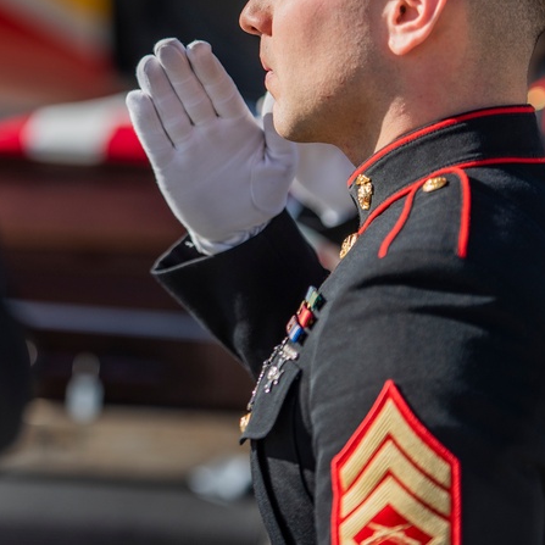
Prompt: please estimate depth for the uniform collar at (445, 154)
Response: Maybe 5.1 feet.

